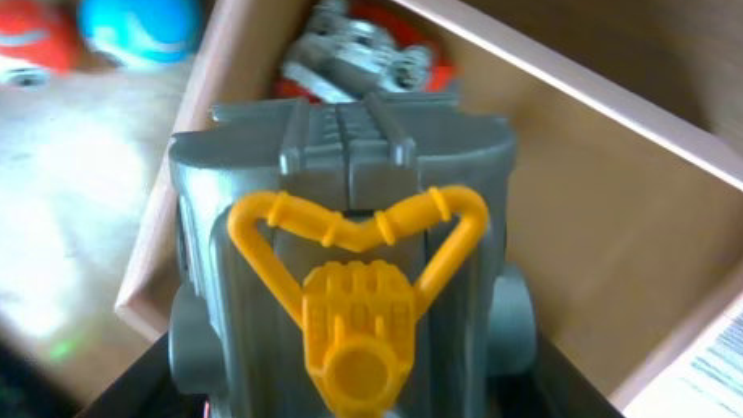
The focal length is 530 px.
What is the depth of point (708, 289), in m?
0.164
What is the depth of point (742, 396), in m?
0.245
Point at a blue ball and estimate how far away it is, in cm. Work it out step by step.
Pixel: (138, 7)
Edge pixels: (80, 17), (199, 17)
Size in pixels = 199 - 80 = 119 px
True size: about 6.2 cm
Depth = focal length * true size / size in pixels = 530 * 6.2 / 119 = 27.6 cm
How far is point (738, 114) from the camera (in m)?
0.220
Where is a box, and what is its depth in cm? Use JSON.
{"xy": [656, 232], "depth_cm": 24.1}
